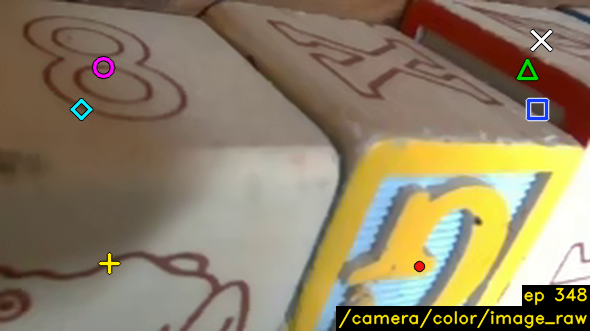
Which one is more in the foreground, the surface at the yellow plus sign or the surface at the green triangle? surface at the yellow plus sign
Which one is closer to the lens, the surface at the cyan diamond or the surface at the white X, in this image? surface at the cyan diamond
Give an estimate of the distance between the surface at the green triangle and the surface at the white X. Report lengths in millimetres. 9
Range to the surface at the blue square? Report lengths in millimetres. 71
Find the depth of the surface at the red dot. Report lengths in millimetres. 62
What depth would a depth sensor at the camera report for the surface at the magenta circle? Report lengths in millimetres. 49
